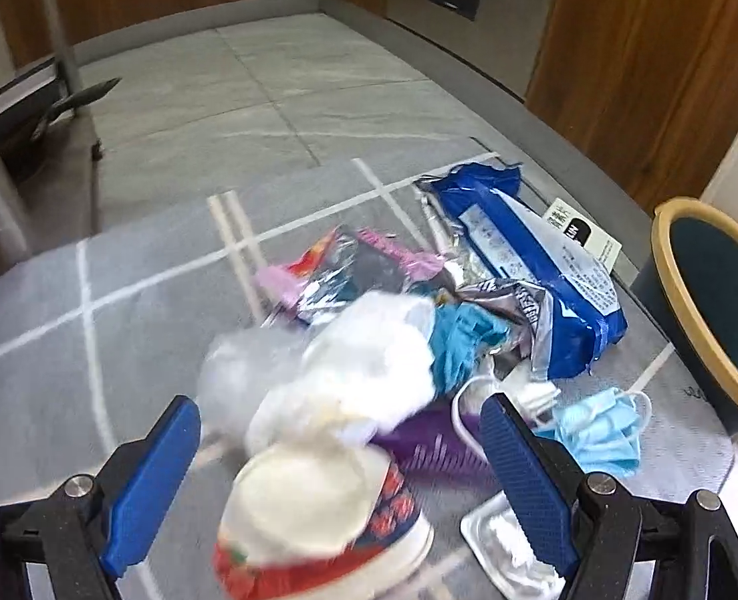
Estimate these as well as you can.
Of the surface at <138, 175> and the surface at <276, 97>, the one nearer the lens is the surface at <138, 175>.
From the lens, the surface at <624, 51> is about 19.3 inches away.
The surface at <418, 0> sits 34.8 inches from the camera.
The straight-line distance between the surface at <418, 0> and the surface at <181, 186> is 31.3 inches.
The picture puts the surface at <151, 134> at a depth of 29.8 inches.
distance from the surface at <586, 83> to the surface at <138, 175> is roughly 33.7 inches
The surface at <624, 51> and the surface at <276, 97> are 29.8 inches apart.
